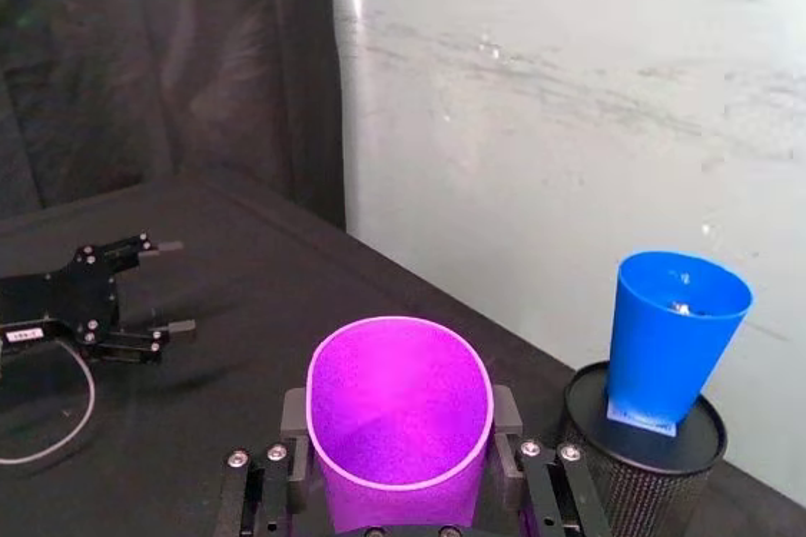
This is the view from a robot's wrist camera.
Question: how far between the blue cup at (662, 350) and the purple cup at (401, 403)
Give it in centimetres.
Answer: 17.9 cm

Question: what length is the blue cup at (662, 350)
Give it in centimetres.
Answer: 9.3 cm

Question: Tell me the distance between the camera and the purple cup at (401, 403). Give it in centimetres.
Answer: 17.2 cm

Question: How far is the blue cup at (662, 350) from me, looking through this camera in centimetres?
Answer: 28.3 cm

